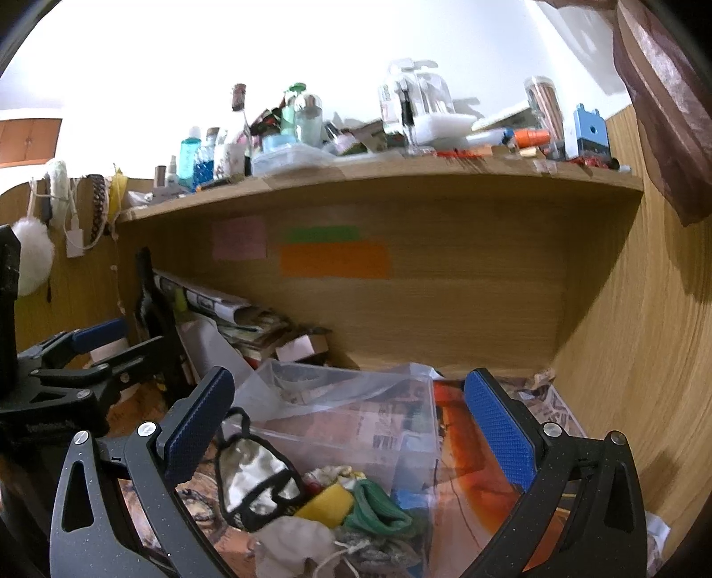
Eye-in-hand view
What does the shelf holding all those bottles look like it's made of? Wood or wood-look board
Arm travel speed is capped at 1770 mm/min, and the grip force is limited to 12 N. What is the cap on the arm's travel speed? 1770 mm/min
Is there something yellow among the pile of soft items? Yes, there is a yellow item next to the green cloth.
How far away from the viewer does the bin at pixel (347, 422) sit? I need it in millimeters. 383
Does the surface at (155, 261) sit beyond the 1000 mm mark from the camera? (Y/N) N.
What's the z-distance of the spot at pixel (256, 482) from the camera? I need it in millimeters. 233
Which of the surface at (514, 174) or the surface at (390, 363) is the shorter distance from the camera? surface at (514, 174)
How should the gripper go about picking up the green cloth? Pinch a raised fold gently and lift slowly so it doesn't drag the other items along.
